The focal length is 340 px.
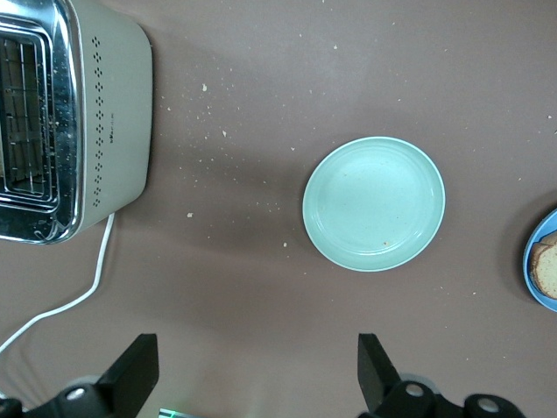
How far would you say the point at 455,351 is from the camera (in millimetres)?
567

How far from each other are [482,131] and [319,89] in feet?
0.756

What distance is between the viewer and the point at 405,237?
50.5cm

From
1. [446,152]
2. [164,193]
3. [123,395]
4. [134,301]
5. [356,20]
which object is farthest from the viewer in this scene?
[134,301]

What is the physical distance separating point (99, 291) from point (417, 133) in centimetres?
55.5

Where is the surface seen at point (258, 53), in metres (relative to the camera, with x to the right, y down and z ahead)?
(-0.026, -0.204, 0.445)

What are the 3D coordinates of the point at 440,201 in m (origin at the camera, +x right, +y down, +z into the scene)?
(0.226, -0.011, 0.471)

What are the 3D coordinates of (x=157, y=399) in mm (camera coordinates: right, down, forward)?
(-228, 357, 629)

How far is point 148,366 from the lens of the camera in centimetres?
13.9

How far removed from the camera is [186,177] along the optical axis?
49.8cm

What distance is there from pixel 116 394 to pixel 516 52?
54.6 cm

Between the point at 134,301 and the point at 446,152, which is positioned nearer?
the point at 446,152

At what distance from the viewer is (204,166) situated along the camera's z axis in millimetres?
493

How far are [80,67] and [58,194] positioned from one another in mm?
120

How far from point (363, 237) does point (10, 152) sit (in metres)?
0.437

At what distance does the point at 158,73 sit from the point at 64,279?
14.60 inches

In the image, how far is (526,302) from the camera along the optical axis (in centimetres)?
53.3

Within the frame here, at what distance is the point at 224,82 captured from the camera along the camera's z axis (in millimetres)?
458

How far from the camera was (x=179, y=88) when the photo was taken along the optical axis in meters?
0.462

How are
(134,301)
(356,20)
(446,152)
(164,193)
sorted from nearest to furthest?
(356,20) < (446,152) < (164,193) < (134,301)

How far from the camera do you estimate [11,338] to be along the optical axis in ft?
1.950

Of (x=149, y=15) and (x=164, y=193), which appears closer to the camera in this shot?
(x=149, y=15)

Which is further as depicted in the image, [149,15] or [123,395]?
[149,15]
